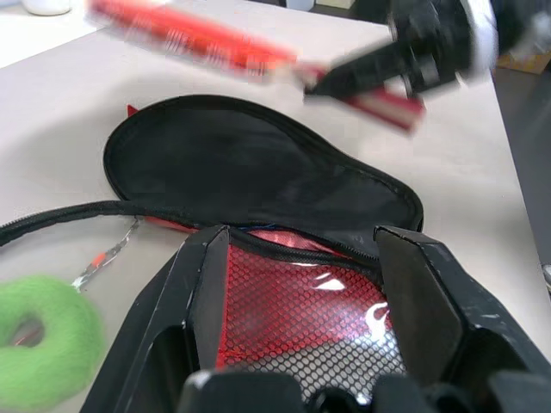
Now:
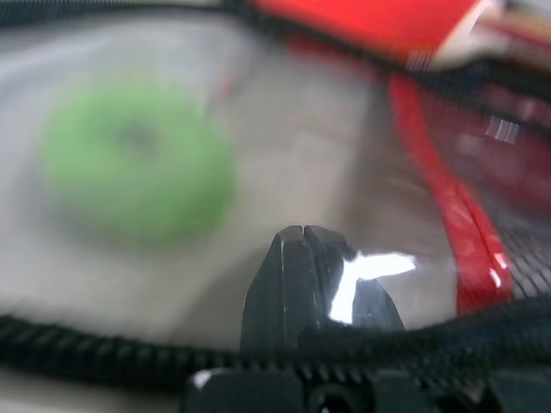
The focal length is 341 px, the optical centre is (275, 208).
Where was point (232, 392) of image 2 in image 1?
on the gripper
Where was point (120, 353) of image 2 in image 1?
out of view
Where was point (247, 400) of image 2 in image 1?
on the gripper
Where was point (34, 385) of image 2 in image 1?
out of view
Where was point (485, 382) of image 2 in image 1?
on the gripper
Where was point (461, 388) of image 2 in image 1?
on the gripper
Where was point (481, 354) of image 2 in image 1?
out of view
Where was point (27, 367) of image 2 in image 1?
out of view
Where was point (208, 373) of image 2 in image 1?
on the gripper
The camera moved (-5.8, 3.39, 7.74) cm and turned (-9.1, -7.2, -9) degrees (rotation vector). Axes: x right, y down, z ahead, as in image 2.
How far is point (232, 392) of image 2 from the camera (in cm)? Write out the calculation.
In image 1: it moves with the camera, so can't triangulate
Depth ≈ 6.1 cm
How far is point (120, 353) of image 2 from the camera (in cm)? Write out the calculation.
In image 1: out of view, so can't triangulate
Depth ≈ 8.9 cm
